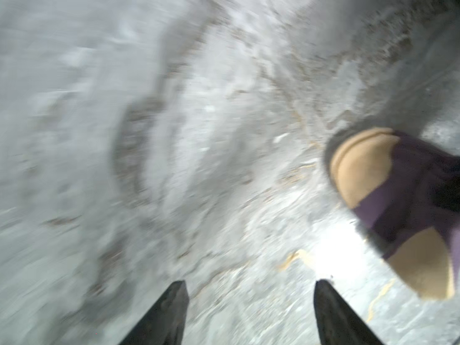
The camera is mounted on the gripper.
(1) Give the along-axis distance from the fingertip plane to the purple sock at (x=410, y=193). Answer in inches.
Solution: 3.8 inches
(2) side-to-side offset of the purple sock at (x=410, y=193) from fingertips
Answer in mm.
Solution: 143 millimeters right
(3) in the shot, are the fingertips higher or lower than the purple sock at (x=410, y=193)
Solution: lower
